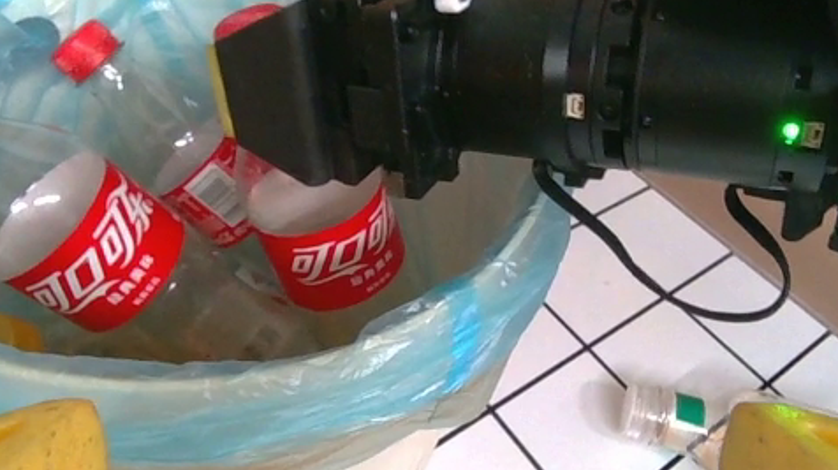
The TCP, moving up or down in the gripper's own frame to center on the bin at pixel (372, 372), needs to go 0.058 m down.
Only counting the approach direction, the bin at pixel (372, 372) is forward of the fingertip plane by 0.077 m.
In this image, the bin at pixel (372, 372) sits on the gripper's left.
